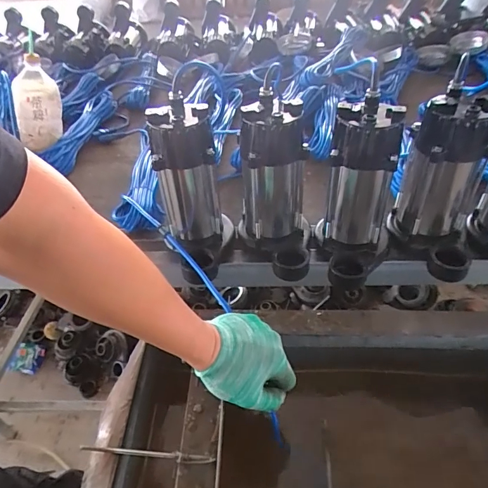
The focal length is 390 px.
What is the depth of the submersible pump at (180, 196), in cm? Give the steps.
Endpoints: (179, 92), (210, 279)
Actual size ≈ 27.7 cm
Size in the image = √((210 - 179)² + (279 - 92)²) = 190 px
Depth = focal length · actual size / size in the image = 390 · 27.7 / 190 = 56.9 cm
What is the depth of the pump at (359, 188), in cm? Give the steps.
Endpoints: (371, 87), (344, 288)
Actual size ≈ 29.0 cm
Size in the image = √((371 - 344)² + (288 - 87)²) = 203 px
Depth = focal length · actual size / size in the image = 390 · 29.0 / 203 = 55.7 cm
